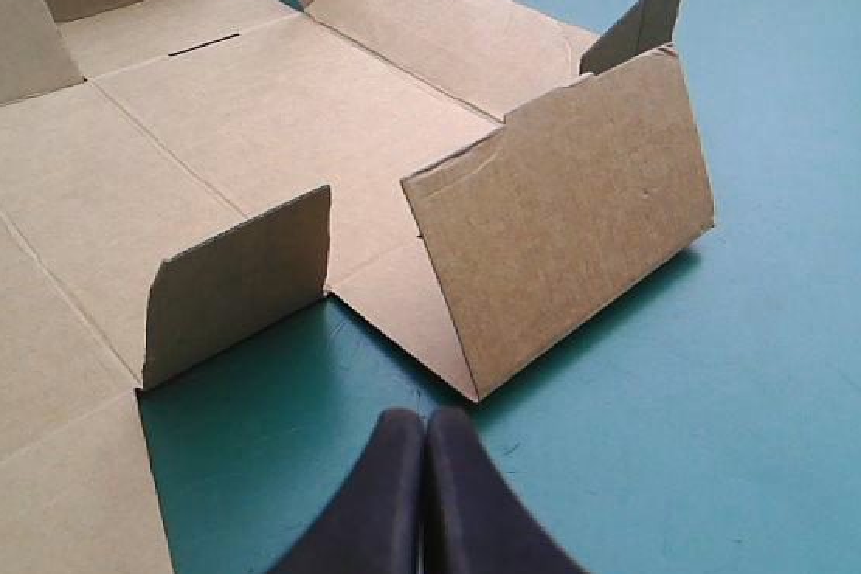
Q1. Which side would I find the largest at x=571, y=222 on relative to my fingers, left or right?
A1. right

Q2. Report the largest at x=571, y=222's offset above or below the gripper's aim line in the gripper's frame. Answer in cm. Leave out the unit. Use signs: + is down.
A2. 3.0

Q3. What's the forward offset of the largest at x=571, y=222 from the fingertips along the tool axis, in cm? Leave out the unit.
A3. 22.0

